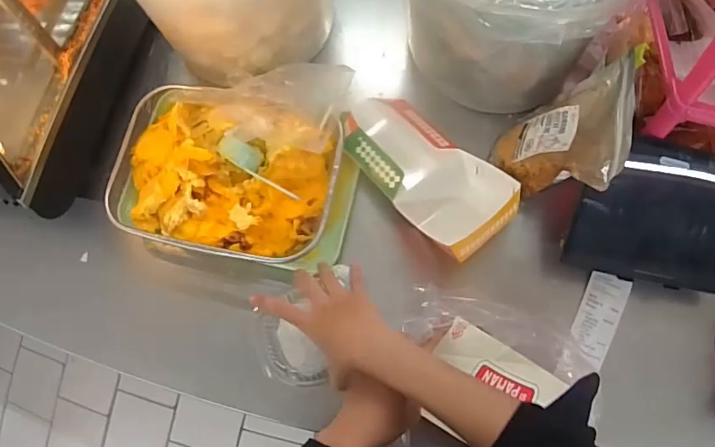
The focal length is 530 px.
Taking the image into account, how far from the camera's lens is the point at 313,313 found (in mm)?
525

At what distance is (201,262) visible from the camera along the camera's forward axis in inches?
24.76

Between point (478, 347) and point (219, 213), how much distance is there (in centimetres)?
33.1

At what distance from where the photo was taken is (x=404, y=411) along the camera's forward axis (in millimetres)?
462

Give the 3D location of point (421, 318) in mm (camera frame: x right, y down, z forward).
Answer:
(64, 92, 504)

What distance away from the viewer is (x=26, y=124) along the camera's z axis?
0.553 meters

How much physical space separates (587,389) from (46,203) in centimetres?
63.5

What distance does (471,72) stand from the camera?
58.7 cm

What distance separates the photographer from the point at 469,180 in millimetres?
626

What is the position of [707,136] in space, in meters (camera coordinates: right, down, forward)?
(0.467, -0.103, 0.572)

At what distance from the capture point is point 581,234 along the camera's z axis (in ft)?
1.801

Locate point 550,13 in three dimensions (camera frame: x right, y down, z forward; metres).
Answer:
(0.184, -0.188, 0.434)

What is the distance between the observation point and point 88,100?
2.103 ft

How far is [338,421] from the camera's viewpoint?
1.504 feet
